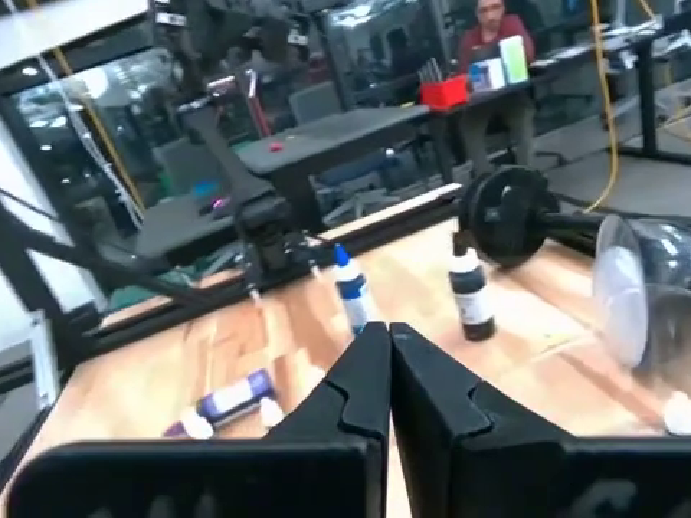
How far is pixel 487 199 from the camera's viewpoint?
1.853ft

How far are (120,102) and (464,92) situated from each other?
99.03 inches

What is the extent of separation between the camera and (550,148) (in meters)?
3.645

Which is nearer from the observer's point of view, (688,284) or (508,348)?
(688,284)

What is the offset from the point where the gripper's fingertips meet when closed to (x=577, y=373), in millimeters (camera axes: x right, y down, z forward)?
(191, 81, 296)

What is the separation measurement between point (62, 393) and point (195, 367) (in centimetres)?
22.7

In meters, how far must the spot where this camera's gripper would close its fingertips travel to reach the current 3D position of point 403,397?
0.024

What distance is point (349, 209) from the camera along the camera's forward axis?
3566mm

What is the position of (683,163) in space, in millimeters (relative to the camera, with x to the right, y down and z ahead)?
(2000, -568, 2740)

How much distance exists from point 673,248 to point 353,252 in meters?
0.520

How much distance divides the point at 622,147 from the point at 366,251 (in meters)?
3.143

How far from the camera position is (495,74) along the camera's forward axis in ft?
7.649

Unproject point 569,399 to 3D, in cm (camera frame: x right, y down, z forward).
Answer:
(18.5, 11.6, 38.4)

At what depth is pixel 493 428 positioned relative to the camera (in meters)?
0.060

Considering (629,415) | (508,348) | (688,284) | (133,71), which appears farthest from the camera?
(133,71)

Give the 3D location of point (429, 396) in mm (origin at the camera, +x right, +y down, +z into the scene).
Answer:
(13, 21, 71)

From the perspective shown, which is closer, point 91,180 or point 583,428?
point 583,428

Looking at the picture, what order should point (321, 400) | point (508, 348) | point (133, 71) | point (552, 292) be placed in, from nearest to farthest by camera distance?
1. point (321, 400)
2. point (508, 348)
3. point (552, 292)
4. point (133, 71)

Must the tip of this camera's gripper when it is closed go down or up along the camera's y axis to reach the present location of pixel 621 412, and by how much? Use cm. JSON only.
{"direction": "down", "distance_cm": 9.9}

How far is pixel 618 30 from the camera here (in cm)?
254.2

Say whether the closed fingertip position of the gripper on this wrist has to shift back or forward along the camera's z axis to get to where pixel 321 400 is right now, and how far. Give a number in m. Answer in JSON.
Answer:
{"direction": "back", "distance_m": 0.041}

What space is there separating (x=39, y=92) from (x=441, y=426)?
4.123 metres

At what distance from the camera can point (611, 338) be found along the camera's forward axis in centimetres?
40.5

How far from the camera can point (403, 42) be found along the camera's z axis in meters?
3.481

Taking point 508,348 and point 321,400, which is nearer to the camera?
point 321,400

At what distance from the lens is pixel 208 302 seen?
0.788 m

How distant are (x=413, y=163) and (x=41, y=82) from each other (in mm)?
2745
